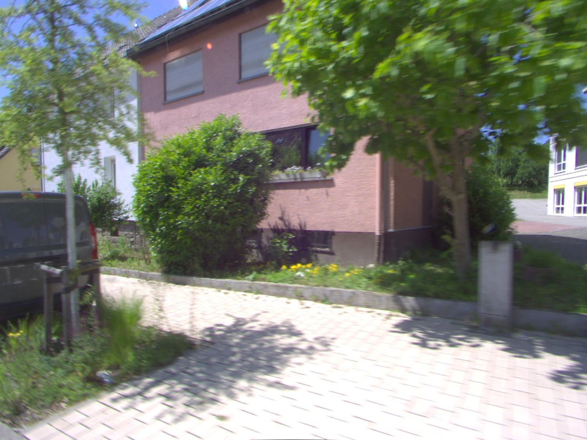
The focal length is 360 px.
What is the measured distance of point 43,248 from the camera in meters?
4.67

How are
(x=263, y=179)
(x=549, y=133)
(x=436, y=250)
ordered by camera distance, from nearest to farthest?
(x=549, y=133), (x=263, y=179), (x=436, y=250)

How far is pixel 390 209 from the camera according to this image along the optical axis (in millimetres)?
7718

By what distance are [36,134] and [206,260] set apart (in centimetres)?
473

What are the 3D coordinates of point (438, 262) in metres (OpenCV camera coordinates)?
(3.35, 0.94, 8.31)

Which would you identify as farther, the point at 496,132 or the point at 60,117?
the point at 496,132

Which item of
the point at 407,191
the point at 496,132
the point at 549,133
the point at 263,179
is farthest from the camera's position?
the point at 407,191

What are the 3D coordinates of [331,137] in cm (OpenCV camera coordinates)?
(59, -122, 559)

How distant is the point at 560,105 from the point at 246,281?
5193mm

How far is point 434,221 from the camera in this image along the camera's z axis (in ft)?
33.7

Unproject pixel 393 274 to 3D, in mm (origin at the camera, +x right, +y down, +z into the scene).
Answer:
(1734, 903, 6245)

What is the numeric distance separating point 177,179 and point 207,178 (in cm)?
71

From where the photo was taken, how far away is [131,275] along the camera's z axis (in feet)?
27.9

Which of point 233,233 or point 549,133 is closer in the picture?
point 549,133

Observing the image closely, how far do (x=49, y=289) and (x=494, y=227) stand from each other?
9.59 meters

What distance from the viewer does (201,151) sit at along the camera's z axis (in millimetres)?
7634

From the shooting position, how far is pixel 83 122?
347 cm

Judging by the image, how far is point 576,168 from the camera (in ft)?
93.8

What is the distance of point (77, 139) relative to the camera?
3937mm

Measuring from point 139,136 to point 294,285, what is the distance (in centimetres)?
324

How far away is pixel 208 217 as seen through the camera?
7249 mm

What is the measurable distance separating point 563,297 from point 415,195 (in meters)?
4.44

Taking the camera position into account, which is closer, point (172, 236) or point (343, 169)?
point (343, 169)
